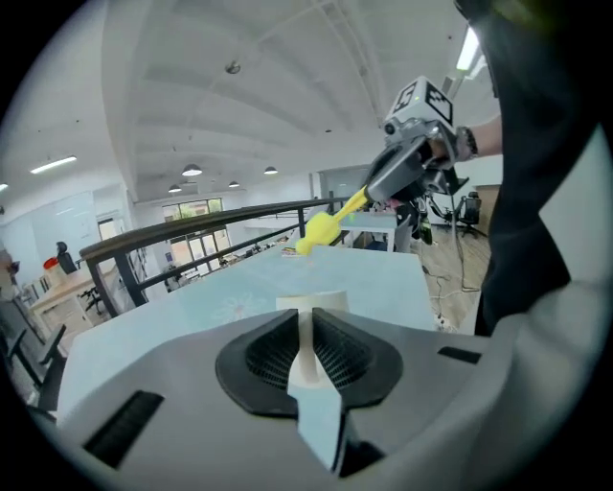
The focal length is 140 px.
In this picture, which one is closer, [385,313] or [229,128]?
[385,313]

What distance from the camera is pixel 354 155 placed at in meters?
4.767

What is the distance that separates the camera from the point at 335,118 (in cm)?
382.6

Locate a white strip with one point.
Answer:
(308, 321)

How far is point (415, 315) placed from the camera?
27.1cm

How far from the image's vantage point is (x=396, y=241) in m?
1.261

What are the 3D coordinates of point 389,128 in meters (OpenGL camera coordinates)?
(0.127, 0.168, -0.163)

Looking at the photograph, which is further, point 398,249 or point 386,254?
point 398,249

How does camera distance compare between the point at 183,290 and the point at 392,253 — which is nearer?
the point at 183,290

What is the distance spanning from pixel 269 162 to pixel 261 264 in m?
6.723

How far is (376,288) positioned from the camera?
0.406 metres

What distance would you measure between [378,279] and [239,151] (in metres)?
6.524

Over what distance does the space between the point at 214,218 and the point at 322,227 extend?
2.555 feet

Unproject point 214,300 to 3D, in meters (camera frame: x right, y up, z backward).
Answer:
(-0.294, -0.198, -0.408)

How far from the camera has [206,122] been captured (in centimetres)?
279.2

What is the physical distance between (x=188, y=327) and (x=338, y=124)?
19.711 feet

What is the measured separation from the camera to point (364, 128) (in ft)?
13.909

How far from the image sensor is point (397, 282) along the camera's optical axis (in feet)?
1.349
